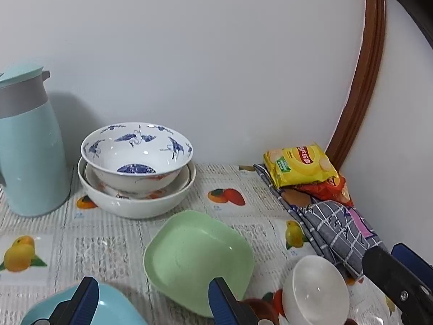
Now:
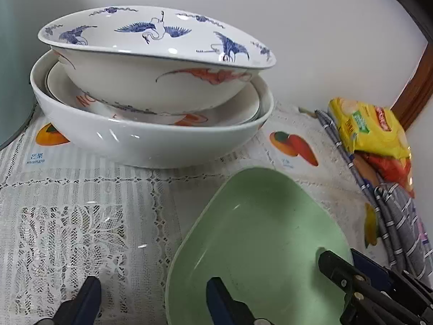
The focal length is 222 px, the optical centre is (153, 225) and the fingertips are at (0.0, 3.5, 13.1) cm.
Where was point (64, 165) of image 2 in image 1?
[95, 218]
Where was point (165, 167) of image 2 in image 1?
[144, 217]
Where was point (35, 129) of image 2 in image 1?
[74, 199]
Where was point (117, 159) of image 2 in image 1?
[120, 215]
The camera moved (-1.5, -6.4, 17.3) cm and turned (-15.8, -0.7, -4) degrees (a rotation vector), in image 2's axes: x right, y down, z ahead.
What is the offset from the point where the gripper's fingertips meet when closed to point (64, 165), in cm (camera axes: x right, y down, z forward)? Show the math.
Match in image 1: (95, 218)
Lens distortion: too large to triangulate
Depth ≈ 16.1 cm
Right of the camera ≈ -7.0 cm
Down from the camera ≈ -4.8 cm
From the fingertips = (right, down, depth) − fingertips = (-7.0, -4.8, 16.1) − (0.0, 3.5, 13.1) = (-7.0, -8.3, 3.0) cm
Between the fingers? no
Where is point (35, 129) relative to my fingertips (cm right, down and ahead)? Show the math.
Match in image 1: (74, 199)
Lens distortion: too large to triangulate
Depth ≈ 17.7 cm
Right of the camera ≈ -11.4 cm
Down from the camera ≈ -9.3 cm
From the fingertips = (right, down, depth) − fingertips = (-11.4, -9.3, 17.7) − (0.0, 3.5, 13.1) = (-11.4, -12.8, 4.6) cm
Between the fingers? no
